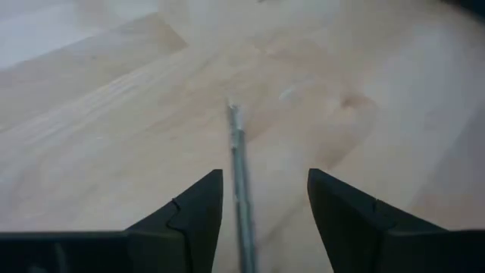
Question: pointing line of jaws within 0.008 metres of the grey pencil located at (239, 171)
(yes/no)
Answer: no

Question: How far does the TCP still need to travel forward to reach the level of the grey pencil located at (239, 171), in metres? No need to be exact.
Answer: Approx. 0.03 metres.

